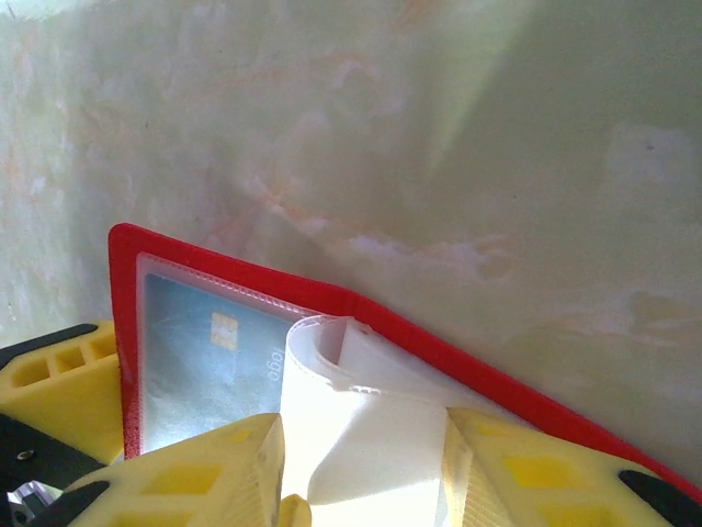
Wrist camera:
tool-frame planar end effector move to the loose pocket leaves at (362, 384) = right 0.0 centimeters / up 0.4 centimeters
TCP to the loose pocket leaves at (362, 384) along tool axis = 1.1 centimeters
